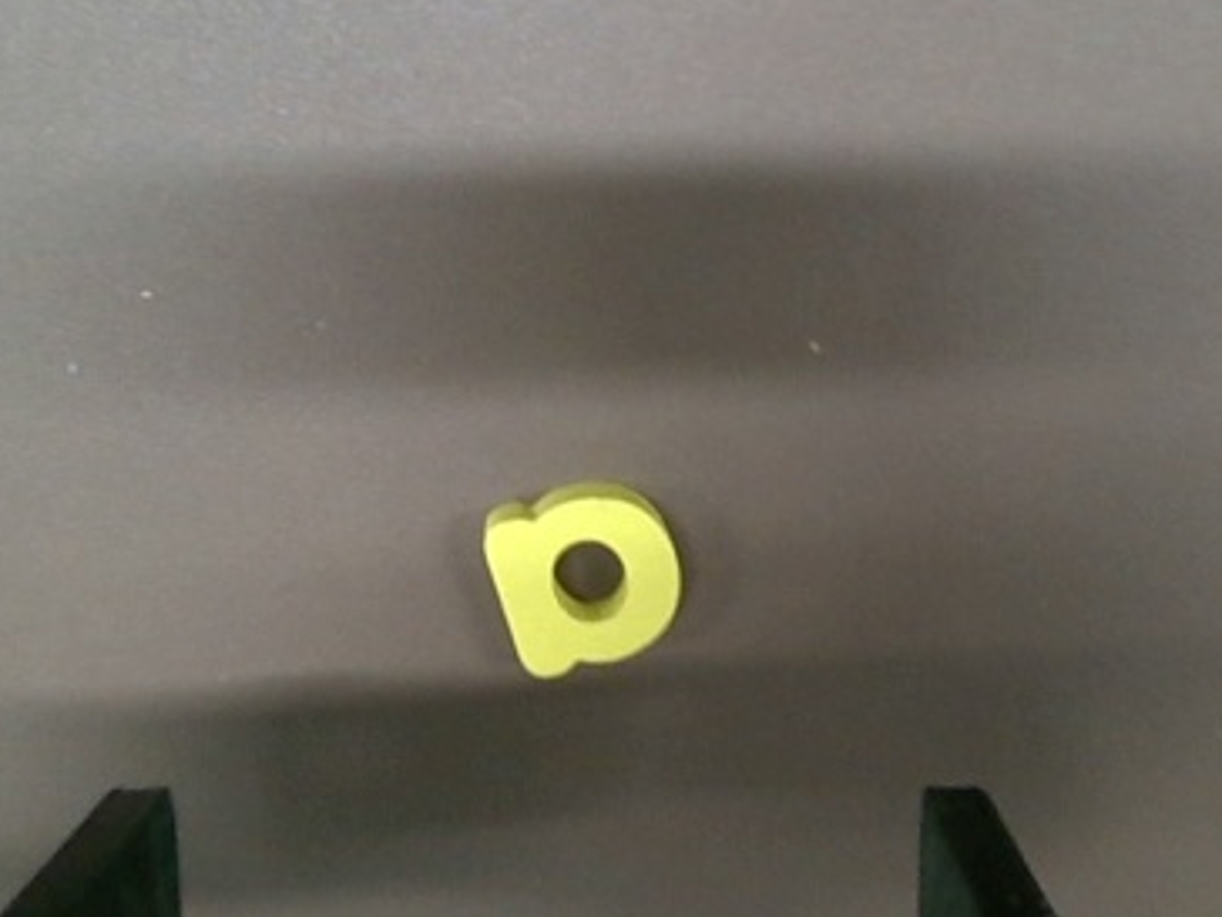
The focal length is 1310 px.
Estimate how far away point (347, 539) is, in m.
0.184
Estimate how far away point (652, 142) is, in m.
0.175
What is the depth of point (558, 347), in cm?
18.0
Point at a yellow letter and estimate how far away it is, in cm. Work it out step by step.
Pixel: (558, 633)
Opposite edges: (502, 601), (676, 549)
Apparent size = sqrt((676 - 502)**2 + (601 - 549)**2) = 182 px
Physical size ~ 2.5 cm
Depth = focal length * physical size / apparent size = 1310 * 2.5 / 182 = 18.0 cm
